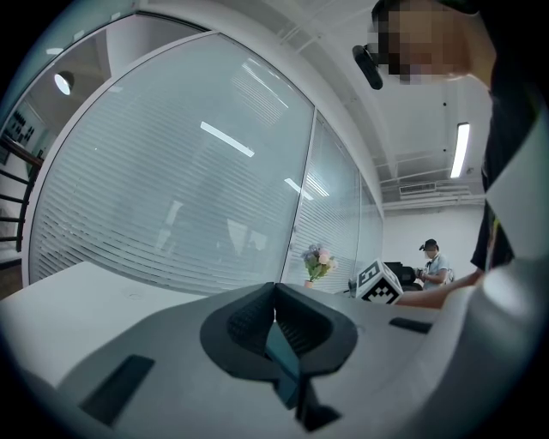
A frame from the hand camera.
[INFO] the spot at (354, 212) distance from lens: 1367 mm
[INFO] the spot at (357, 128) z distance from camera: 2130 mm
[INFO] depth reading for the spot at (361, 239): 1512 mm
[INFO] the spot at (306, 138)/the spot at (207, 194) farther from lens: the spot at (306, 138)
[INFO] measured depth of the spot at (336, 290): 1026 mm
[INFO] measured depth of the spot at (313, 198): 829 mm
